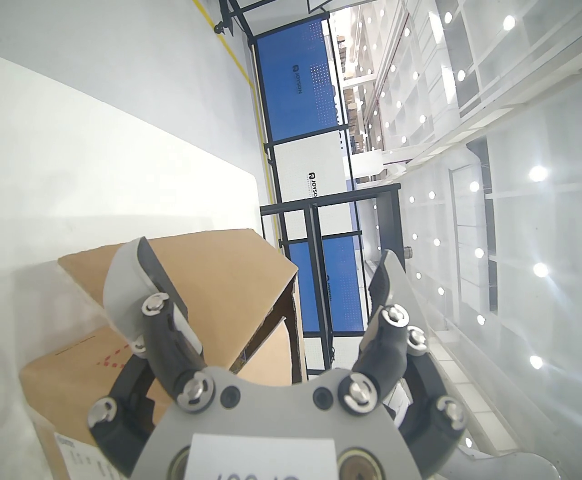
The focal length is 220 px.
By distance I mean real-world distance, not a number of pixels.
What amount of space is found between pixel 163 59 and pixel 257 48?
7.535 feet

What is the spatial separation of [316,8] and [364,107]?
343.6 centimetres

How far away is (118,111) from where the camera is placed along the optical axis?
0.242 metres

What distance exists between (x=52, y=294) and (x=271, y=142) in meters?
3.198

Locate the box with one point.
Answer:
(213,259)

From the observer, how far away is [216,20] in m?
1.925

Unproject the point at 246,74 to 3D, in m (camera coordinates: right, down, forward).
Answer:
(-0.386, -2.083, 2.605)

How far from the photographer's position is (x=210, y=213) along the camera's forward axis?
422 mm

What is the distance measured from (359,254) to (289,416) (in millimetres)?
3142

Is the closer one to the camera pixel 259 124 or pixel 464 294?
pixel 259 124

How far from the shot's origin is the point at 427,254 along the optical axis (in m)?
5.576

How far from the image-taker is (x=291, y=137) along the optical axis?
2.953 meters

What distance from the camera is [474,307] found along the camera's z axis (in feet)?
14.706

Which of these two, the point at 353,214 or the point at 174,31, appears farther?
the point at 353,214

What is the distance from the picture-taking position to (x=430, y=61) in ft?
12.172

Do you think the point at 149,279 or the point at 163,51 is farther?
the point at 163,51

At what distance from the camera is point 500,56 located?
2.801 m

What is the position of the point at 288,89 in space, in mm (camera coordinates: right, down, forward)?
(134, -2060, 2838)
